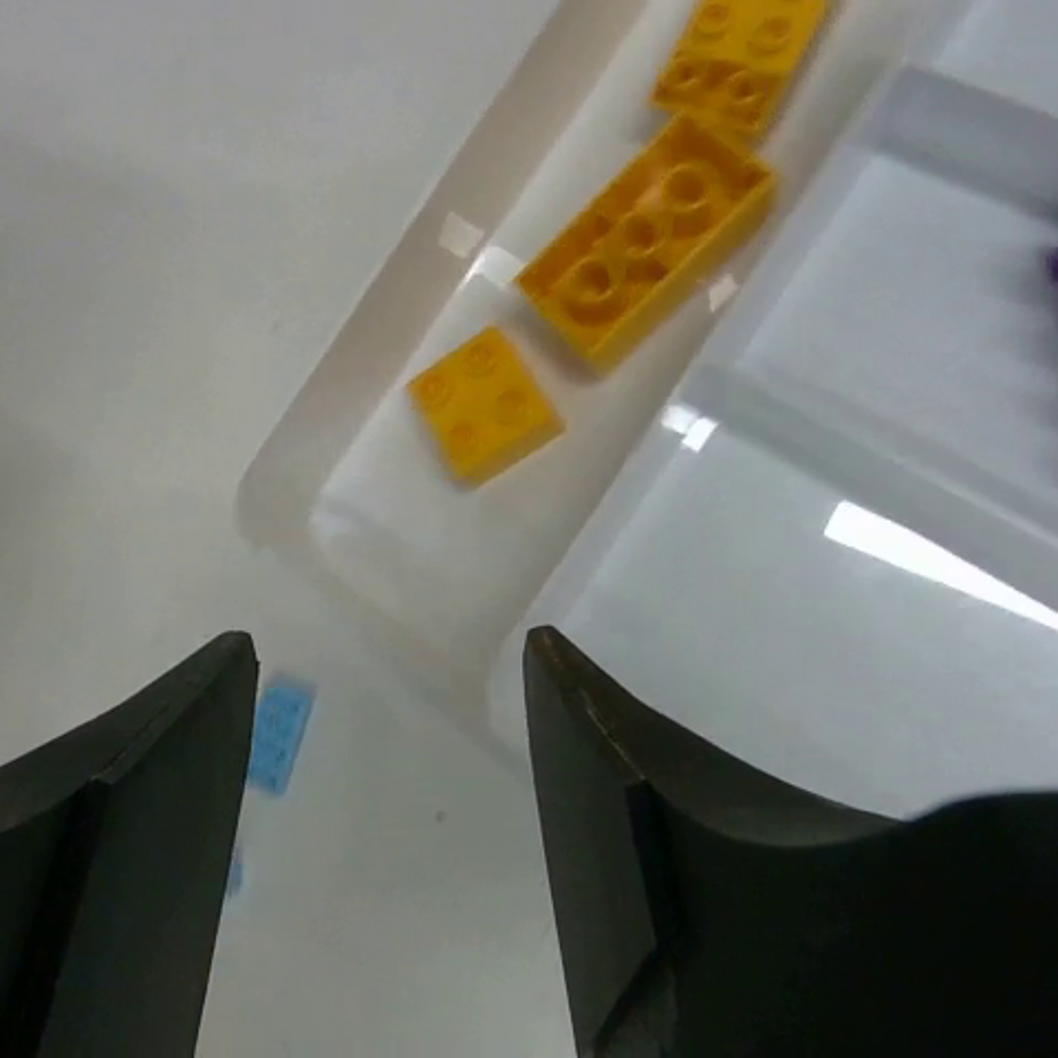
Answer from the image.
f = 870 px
[request] Turn the image a quarter turn anticlockwise: which of the yellow brick at [739, 54] or the square yellow lego at [481, 402] is then nearer the right-hand edge?
[reply] The square yellow lego.
[request] Sweeping the yellow brick at [739, 54] farther from the square yellow lego at [481, 402]: fingers go on which side of the yellow brick at [739, 54], left or right, in the camera view?
[reply] Left.
